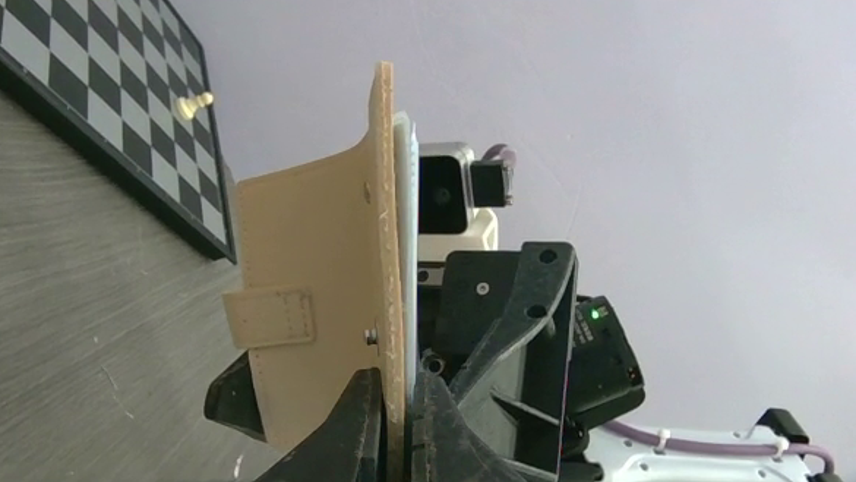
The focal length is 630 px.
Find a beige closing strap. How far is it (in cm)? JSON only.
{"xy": [269, 314], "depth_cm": 19.7}
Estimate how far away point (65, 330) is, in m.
0.37
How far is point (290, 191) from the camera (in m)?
0.18
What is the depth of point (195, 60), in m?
0.70
